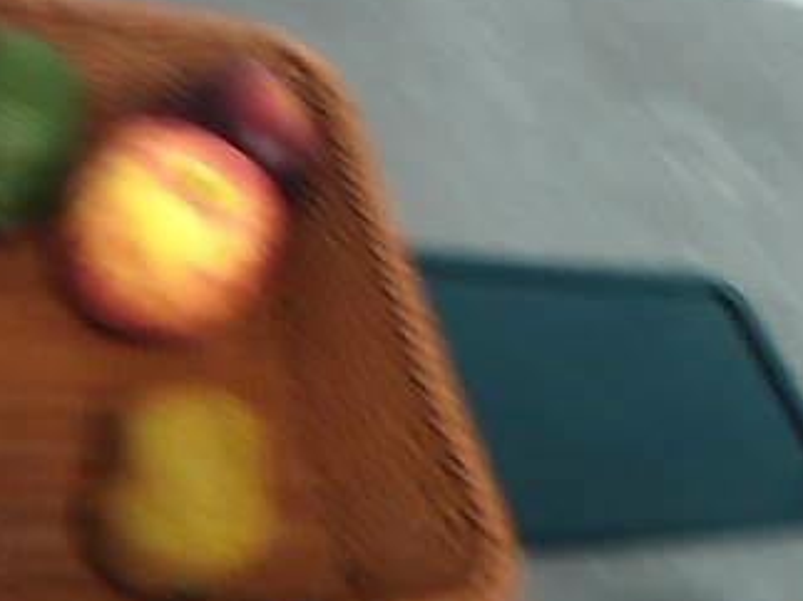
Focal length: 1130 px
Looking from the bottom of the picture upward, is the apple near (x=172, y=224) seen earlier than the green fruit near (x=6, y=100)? yes
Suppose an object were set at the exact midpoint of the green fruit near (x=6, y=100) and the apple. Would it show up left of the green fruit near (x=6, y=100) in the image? no
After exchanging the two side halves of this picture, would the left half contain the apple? no
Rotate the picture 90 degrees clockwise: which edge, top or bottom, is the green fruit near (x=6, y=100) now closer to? top
